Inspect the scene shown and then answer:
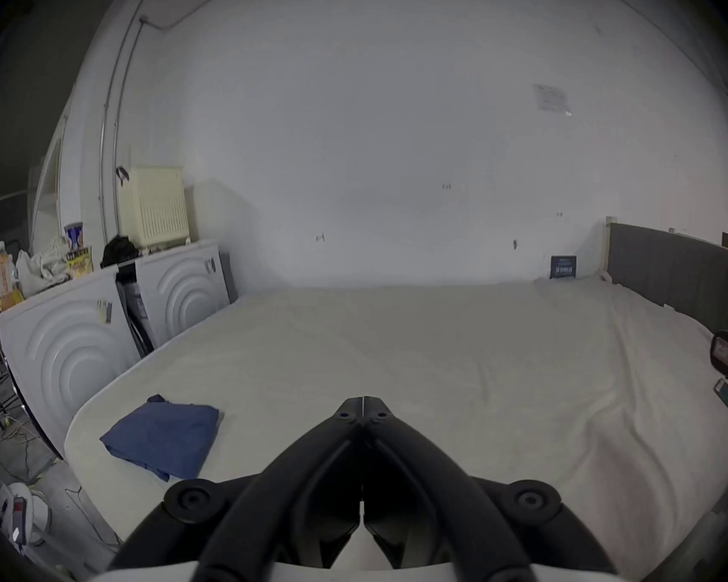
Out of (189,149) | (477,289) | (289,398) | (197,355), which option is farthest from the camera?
(189,149)

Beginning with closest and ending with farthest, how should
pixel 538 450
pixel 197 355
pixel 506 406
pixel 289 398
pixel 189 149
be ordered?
pixel 538 450 < pixel 506 406 < pixel 289 398 < pixel 197 355 < pixel 189 149

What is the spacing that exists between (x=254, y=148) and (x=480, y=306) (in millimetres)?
1382

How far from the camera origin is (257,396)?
1.475ft

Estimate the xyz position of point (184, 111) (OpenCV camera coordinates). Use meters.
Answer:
(-1.283, -1.306, 1.110)

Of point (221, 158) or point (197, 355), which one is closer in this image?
point (197, 355)

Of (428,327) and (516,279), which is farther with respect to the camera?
(516,279)

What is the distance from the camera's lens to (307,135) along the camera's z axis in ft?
3.510

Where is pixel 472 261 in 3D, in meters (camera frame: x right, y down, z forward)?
(0.526, -0.145, 1.107)

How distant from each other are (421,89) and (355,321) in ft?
3.702

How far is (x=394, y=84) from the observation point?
0.908 m

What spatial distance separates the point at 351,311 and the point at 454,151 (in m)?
0.874

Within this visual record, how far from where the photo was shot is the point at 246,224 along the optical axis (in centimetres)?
128.5

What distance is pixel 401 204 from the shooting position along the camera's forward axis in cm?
109.7

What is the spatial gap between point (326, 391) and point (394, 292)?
629 mm

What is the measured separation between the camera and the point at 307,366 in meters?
0.550

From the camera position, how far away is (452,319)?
0.717 meters

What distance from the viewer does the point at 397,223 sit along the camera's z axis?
112.8 centimetres

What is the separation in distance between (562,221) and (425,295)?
85.6 cm

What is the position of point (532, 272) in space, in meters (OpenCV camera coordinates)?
(0.863, -0.096, 1.052)

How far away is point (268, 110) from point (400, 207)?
937 millimetres

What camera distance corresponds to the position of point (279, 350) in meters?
0.625

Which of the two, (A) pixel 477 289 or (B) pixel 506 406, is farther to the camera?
(A) pixel 477 289
